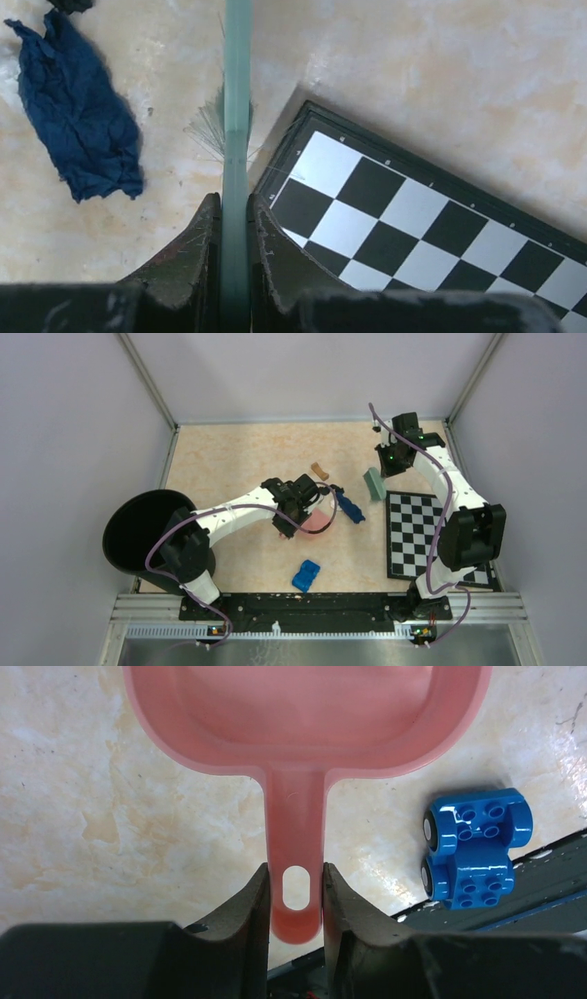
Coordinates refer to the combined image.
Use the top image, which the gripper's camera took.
I need the actual distance from the chequered board at (x=439, y=239) to the dark blue scrap at (x=79, y=121), not the on-screen one. No need to be exact.
26 cm
What depth would a depth sensor at the camera report for the dark blue scrap at (x=79, y=121)? No need to be exact.
26 cm
what is distance of the point at (x=141, y=14) to the camera
No need to be exact.
25 cm
Report the depth value at the chequered board at (x=439, y=239). No need to be exact.
31 cm
i need the depth for the point at (x=129, y=211)
No need to be exact.
30 cm
